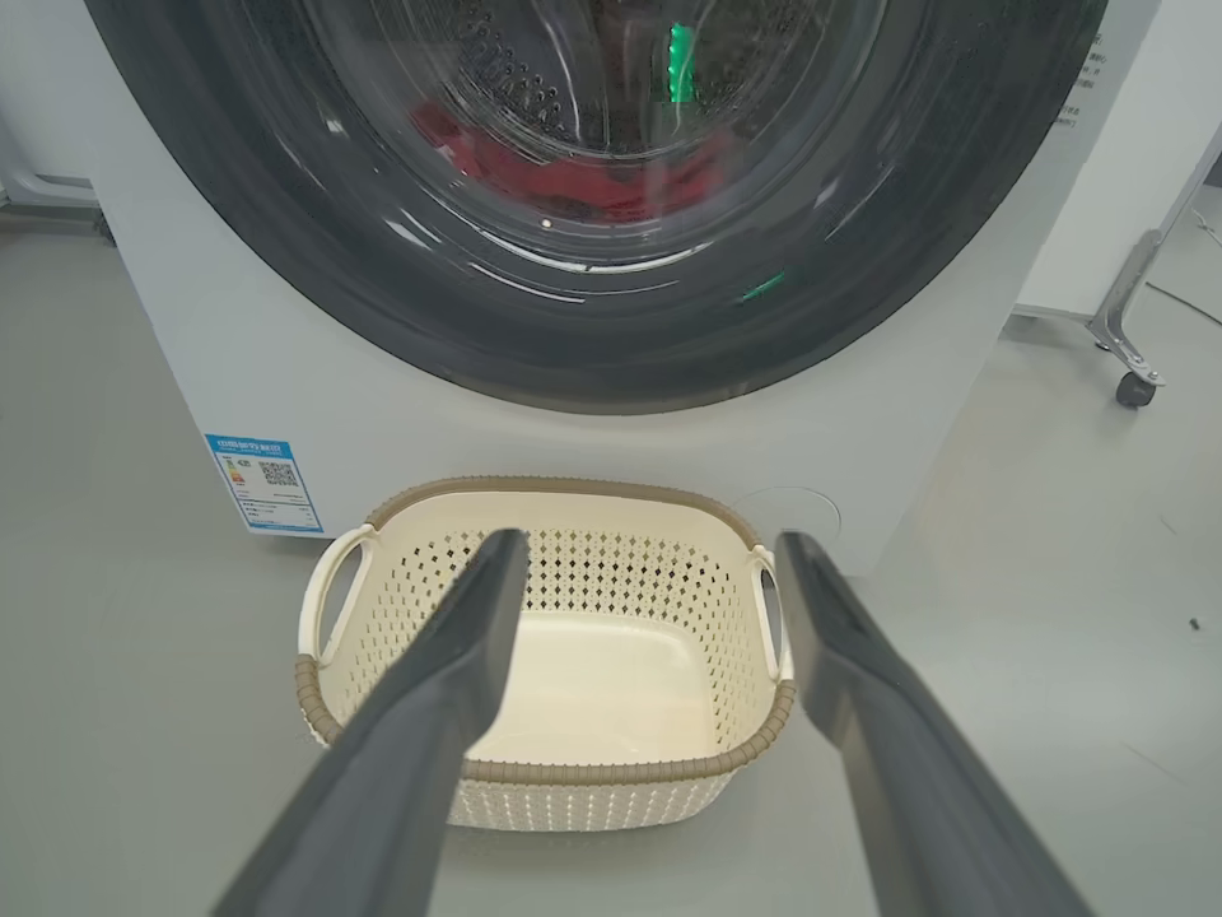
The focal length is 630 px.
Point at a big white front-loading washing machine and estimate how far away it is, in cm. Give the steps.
Pixel: (614, 240)
Endpoints: (136, 285), (1020, 285)
Span in pixels = 1020 - 136 = 884 px
True span ≈ 52.3 cm
Distance = focal length * true span / span in pixels = 630 * 52.3 / 884 = 37.3 cm
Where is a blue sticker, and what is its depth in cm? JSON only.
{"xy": [257, 460], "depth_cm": 44.8}
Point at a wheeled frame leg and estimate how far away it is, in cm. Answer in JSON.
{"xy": [1105, 326], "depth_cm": 94.8}
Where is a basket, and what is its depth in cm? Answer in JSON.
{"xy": [647, 696], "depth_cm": 45.4}
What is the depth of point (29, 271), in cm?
77.5
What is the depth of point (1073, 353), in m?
1.00
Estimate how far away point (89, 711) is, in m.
0.40
